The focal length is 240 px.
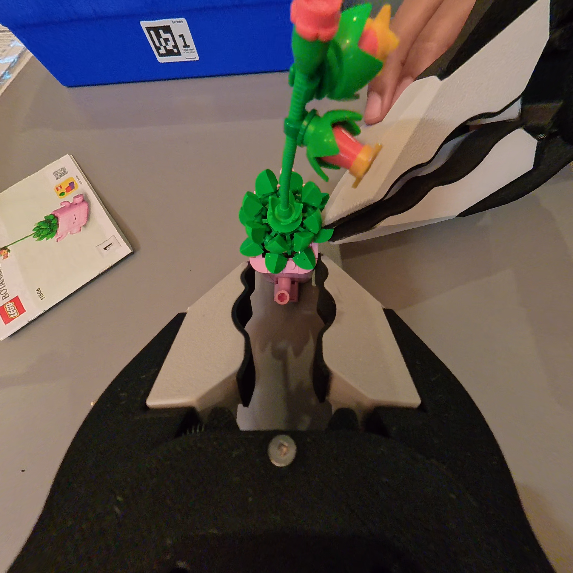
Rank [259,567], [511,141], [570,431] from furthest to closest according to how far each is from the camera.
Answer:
[570,431]
[511,141]
[259,567]

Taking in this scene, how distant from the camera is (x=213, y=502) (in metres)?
0.043

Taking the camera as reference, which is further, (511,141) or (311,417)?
(311,417)

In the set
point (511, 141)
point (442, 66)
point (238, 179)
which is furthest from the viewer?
point (238, 179)

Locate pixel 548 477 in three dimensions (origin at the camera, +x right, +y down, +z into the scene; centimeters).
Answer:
(13.6, 9.9, 12.5)

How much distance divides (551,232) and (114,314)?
0.314 meters

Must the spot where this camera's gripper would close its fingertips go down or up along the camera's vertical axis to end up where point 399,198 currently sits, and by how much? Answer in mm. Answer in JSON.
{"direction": "up", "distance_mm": 28}

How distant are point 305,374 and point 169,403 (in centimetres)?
9.9

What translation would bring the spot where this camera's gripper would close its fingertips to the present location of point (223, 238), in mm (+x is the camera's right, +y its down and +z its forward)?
(-48, -23, 32)

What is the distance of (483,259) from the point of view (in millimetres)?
167

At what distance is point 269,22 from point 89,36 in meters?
0.161

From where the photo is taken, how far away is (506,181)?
11.5 cm

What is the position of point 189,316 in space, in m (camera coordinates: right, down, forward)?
(-0.037, 0.011, 0.091)

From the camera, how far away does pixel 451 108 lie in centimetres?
9.0

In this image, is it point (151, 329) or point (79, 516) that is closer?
point (79, 516)

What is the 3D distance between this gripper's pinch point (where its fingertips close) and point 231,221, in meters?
0.068

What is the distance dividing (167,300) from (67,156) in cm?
18.1

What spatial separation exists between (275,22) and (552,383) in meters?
0.333

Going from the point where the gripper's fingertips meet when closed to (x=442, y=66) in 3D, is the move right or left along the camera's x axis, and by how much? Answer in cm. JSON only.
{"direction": "right", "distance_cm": 5.5}

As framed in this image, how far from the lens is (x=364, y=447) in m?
0.051

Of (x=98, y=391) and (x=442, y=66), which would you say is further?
(x=98, y=391)

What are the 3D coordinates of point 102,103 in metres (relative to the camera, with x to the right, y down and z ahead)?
(-0.188, -0.187, 0.245)

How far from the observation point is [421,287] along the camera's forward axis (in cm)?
16.3

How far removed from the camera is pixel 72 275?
175mm

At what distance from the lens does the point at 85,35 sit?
213 millimetres

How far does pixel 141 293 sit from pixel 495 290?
24.4 centimetres

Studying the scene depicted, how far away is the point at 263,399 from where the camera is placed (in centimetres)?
14.6
